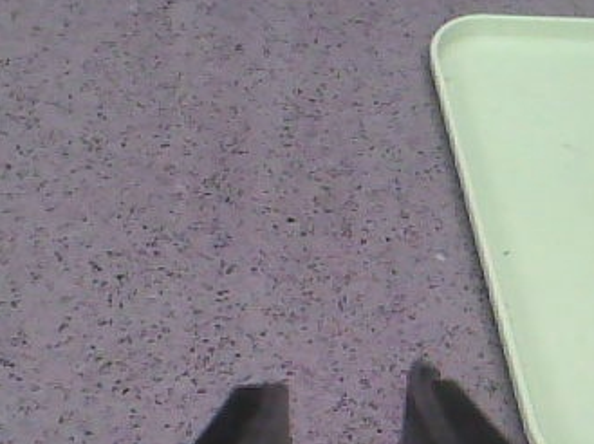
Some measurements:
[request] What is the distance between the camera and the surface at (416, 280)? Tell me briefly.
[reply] The surface at (416, 280) is at a depth of 35.1 cm.
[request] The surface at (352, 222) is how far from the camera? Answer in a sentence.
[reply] The distance between the lens and the surface at (352, 222) is 36.8 cm.
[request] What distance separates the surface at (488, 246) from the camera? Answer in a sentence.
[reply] Judging by eye, the surface at (488, 246) is 34.9 cm from the camera.
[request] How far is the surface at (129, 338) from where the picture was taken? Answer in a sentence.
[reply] The camera sees the surface at (129, 338) at a depth of 32.2 cm.
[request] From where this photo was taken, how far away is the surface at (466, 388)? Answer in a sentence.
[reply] The camera is separated from the surface at (466, 388) by 31.9 cm.
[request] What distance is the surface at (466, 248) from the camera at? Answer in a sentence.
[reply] The surface at (466, 248) appears at a camera distance of 36.5 cm.
